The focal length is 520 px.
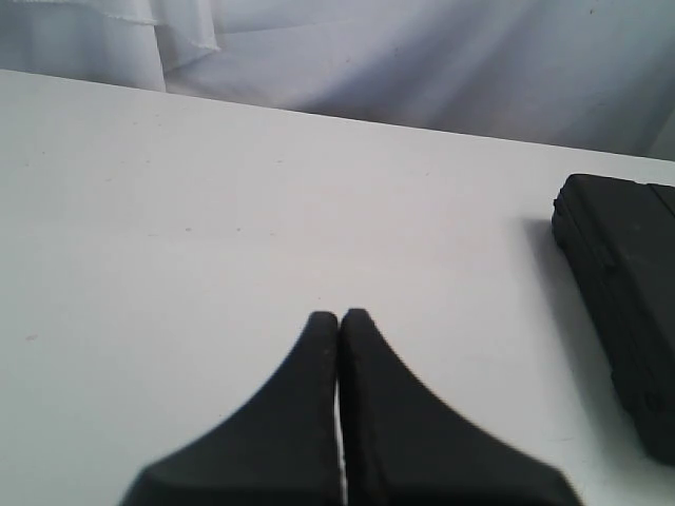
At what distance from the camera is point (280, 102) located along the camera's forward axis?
0.875m

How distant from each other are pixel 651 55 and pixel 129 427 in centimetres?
88.4

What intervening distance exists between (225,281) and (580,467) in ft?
0.862

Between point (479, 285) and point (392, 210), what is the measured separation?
12.1cm

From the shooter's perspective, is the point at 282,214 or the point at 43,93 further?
the point at 43,93

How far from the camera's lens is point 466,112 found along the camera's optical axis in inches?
34.62

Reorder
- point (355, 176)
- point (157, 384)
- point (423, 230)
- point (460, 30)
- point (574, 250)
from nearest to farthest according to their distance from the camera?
point (157, 384) → point (574, 250) → point (423, 230) → point (355, 176) → point (460, 30)

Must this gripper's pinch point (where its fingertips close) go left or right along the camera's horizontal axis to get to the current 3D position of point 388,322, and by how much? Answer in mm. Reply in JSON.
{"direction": "right", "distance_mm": 37}

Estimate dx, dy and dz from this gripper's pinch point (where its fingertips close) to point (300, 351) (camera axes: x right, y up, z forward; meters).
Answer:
(-0.008, 0.010, -0.025)

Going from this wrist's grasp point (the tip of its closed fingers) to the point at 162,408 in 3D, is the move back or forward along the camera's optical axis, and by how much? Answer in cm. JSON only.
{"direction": "forward", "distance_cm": 18.4}

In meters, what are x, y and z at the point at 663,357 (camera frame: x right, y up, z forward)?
(0.188, -0.073, 0.300)

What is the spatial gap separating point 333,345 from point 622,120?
93.5 cm

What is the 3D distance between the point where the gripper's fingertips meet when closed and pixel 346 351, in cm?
2.5

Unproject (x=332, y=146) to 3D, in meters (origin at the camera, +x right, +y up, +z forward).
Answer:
(-0.003, 0.099, 0.610)

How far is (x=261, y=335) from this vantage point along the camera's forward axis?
0.356 meters

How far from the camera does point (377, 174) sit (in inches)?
22.09

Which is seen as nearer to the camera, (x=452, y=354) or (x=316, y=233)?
(x=452, y=354)

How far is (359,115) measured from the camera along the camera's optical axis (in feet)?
2.877

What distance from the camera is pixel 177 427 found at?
295 millimetres

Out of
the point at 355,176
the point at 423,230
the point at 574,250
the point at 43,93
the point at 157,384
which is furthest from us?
the point at 43,93

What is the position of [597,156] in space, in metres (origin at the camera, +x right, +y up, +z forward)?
(0.324, 0.091, 0.648)

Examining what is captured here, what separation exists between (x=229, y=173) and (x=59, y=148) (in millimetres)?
180

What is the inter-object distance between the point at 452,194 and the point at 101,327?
1.152 feet

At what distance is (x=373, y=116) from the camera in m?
0.877

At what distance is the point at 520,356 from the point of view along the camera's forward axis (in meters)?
0.362

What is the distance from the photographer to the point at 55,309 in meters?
0.360

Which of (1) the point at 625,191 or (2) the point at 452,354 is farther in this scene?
(1) the point at 625,191
